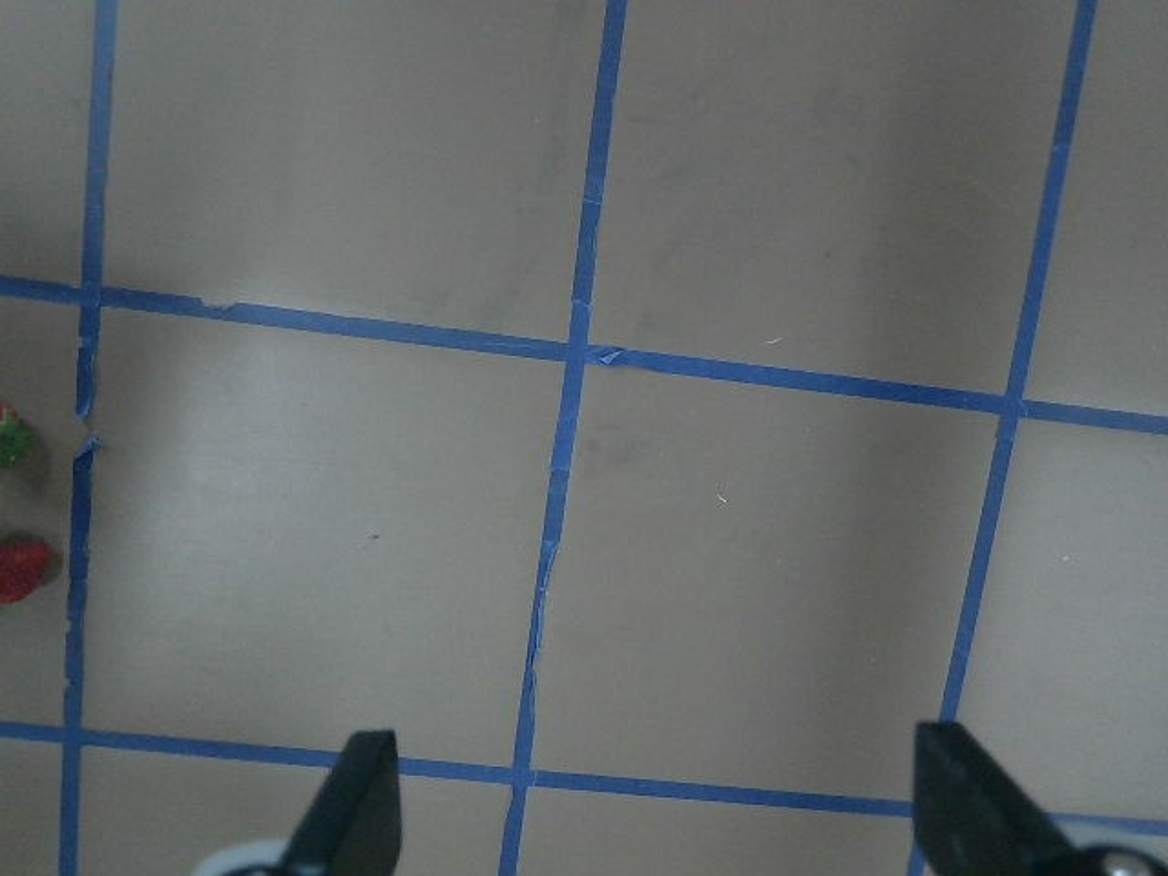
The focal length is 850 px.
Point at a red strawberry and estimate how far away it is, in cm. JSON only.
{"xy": [26, 557], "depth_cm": 42.5}
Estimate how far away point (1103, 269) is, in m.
0.447
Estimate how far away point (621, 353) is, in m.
0.440
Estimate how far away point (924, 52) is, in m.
0.424
